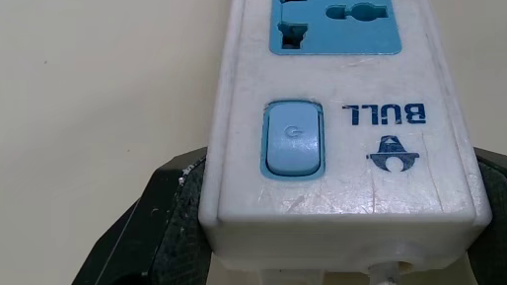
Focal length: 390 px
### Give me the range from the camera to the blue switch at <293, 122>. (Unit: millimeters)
83 millimetres

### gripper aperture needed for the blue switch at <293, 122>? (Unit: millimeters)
12 millimetres

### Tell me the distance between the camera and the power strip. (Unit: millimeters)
78 millimetres

